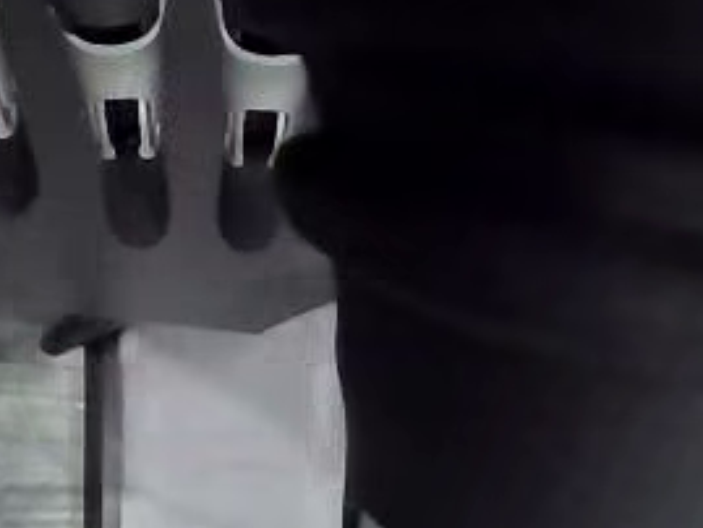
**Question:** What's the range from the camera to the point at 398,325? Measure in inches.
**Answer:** ~2.5 inches

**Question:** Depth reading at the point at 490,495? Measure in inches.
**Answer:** ~2.4 inches

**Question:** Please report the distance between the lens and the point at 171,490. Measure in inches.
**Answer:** ~23.5 inches

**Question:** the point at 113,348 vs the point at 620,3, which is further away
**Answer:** the point at 113,348

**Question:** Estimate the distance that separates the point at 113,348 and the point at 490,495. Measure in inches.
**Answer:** ~25.6 inches

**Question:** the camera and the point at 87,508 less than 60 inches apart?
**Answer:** yep

